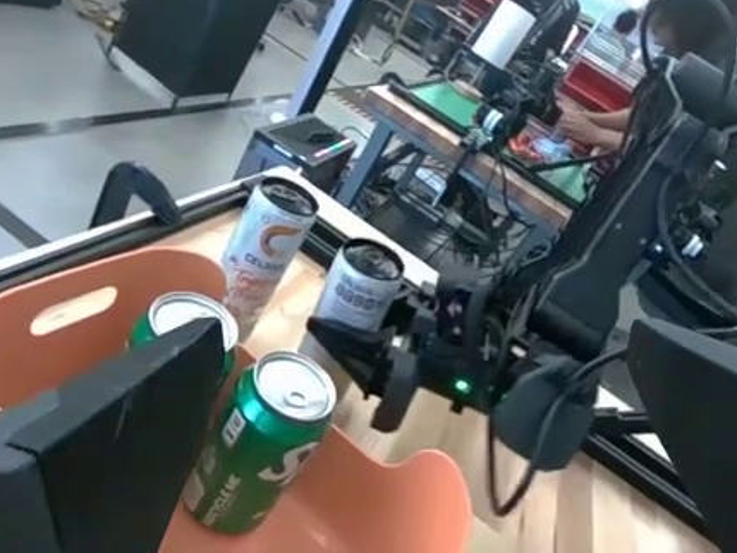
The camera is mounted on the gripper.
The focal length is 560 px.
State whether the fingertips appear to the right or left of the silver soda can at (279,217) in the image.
right

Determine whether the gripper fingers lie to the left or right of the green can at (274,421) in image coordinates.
right

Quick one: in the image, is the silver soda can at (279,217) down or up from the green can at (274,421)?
up

